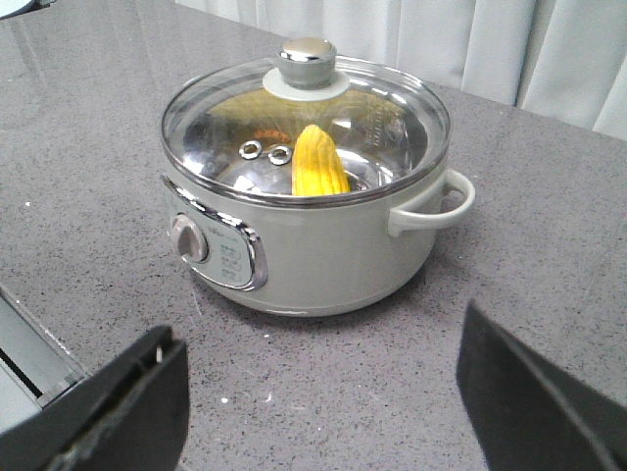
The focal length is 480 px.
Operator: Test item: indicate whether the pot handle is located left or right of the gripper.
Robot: right
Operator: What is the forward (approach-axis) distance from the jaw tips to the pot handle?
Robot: 8.6 in
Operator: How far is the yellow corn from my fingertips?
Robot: 10.9 in
